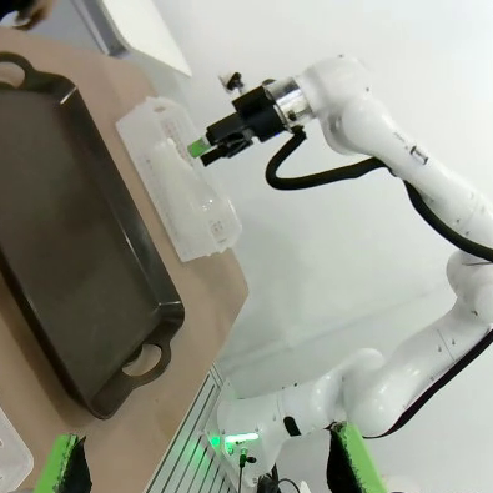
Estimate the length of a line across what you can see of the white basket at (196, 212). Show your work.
True size ≈ 27.8 cm
Edges: (144, 103), (216, 252)
Size in pixels = √((216 - 144)² + (252 - 103)²) = 165 px
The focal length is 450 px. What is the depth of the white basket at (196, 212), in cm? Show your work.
Distance from the camera = focal length · true size / size in pixels = 450 · 27.8 / 165 = 75.8 cm
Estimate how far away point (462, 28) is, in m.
1.149
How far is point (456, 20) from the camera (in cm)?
114.5
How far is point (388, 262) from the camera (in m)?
1.584
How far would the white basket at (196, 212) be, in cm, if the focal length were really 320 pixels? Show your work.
Distance from the camera = focal length · true size / size in pixels = 320 · 27.8 / 165 = 53.9 cm
